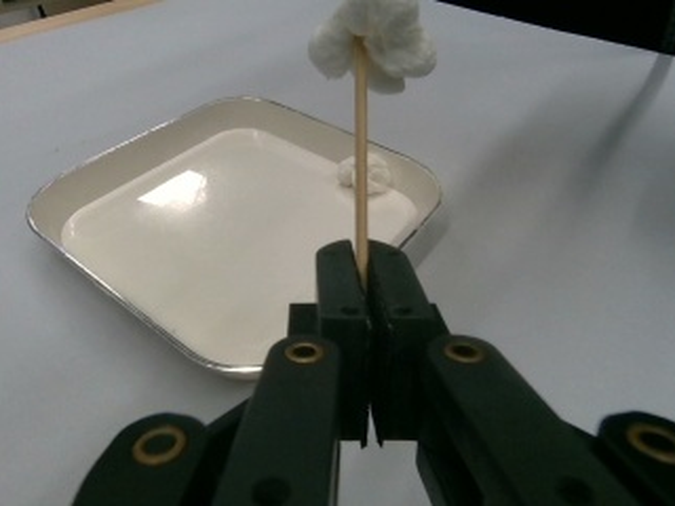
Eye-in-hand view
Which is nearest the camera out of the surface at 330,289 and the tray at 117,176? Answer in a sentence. Looking at the surface at 330,289 and the tray at 117,176, the camera sits closer to the surface at 330,289.
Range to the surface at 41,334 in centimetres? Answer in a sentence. Looking through the camera, the surface at 41,334 is about 16.6 cm away.
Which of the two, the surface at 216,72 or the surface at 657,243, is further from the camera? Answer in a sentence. Of the surface at 216,72 and the surface at 657,243, the one farther from the camera is the surface at 216,72.
